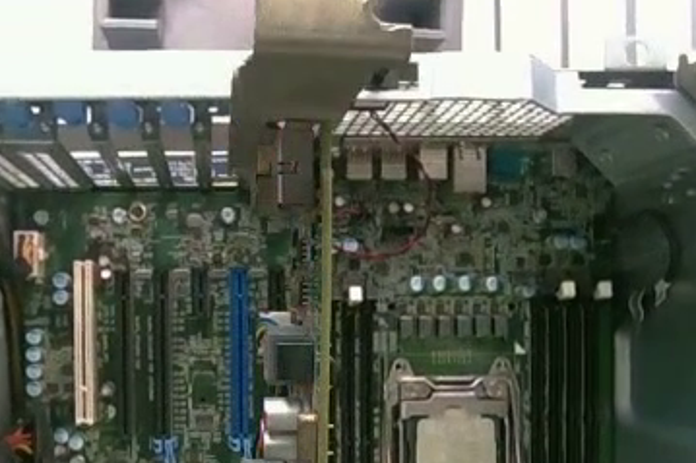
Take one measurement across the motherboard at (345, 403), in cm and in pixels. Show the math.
Physical size: about 31.7 cm
Edge pixels: (28, 403), (609, 403)
Size in the image = 609 - 28 = 581 px
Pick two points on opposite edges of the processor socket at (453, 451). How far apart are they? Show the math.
Physical size: about 7.6 cm
Edge pixels: (382, 453), (522, 450)
Size in the image = sqrt((522 - 382)^2 + (453 - 450)^2) = 140 px
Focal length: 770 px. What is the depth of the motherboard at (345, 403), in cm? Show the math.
Distance = focal length * physical size / size in the image = 770 * 31.7 / 581 = 42.0 cm
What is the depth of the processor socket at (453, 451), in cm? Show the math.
Distance = focal length * physical size / size in the image = 770 * 7.6 / 140 = 41.8 cm
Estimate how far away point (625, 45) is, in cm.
43.7
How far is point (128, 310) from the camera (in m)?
0.406
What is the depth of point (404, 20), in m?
0.413
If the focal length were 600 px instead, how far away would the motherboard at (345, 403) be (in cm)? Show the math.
Distance = focal length * physical size / size in the image = 600 * 31.7 / 581 = 32.7 cm
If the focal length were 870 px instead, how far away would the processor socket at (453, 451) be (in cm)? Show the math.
Distance = focal length * physical size / size in the image = 870 * 7.6 / 140 = 47.2 cm
